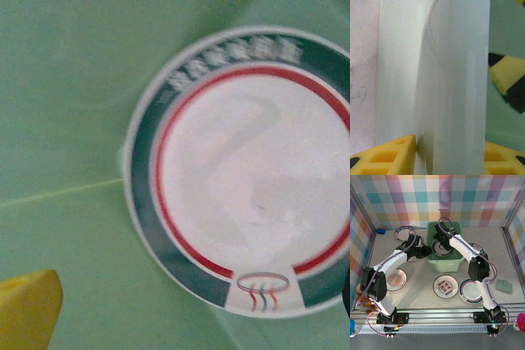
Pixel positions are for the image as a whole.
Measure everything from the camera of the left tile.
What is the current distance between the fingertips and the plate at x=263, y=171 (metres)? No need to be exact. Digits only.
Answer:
0.11
